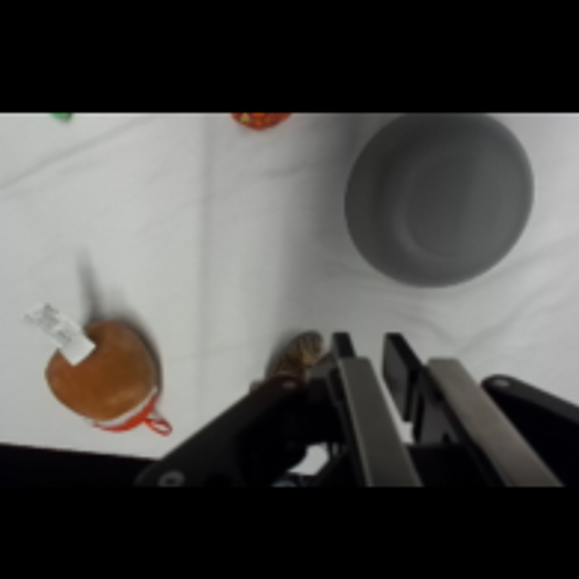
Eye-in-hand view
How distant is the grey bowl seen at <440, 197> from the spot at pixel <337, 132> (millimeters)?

Roughly 118 millimeters.

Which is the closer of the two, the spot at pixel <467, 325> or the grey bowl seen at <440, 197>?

Closer: the grey bowl seen at <440, 197>

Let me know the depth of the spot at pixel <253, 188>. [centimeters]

It's about 36.5 centimeters away.

